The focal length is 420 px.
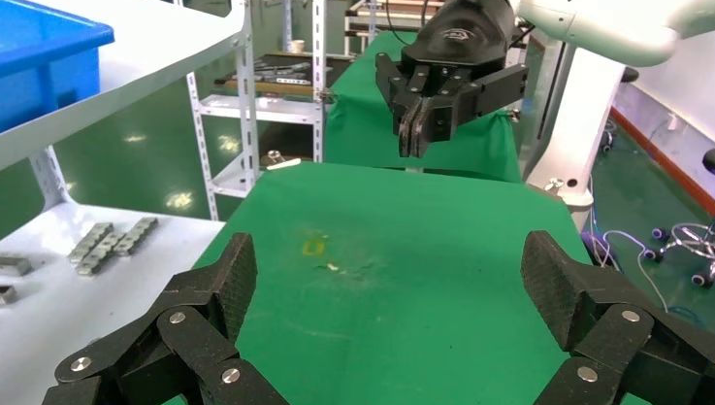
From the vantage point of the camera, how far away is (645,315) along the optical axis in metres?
0.104

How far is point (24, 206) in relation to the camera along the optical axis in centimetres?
218.8

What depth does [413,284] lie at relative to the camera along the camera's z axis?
594 mm

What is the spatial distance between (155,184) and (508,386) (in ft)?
7.878

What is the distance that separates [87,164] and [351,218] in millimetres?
2496

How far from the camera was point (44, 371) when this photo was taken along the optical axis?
0.529 meters

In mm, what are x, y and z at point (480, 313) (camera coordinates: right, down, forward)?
(163, 147, 555)

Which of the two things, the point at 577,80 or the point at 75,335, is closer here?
the point at 75,335

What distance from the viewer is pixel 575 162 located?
1.826 metres

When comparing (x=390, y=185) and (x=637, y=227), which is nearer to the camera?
(x=390, y=185)

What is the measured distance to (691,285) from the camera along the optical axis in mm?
2005

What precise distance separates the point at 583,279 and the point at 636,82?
4371 millimetres

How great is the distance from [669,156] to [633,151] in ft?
0.884

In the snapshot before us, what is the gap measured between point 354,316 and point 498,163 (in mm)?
907

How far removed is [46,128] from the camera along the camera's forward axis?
0.340 m

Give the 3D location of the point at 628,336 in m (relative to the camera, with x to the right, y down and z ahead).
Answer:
(0.063, 0.031, 0.096)

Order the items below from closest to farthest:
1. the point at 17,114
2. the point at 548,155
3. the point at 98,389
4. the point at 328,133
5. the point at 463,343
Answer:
the point at 98,389 → the point at 17,114 → the point at 463,343 → the point at 328,133 → the point at 548,155

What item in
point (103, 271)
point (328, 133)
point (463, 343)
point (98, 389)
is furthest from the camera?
point (328, 133)

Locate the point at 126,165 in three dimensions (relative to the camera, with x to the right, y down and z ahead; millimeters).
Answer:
(-1419, -226, 2589)

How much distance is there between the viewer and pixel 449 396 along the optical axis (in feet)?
1.472

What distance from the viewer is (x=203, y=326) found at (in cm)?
10.2

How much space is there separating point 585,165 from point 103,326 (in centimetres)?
184.6
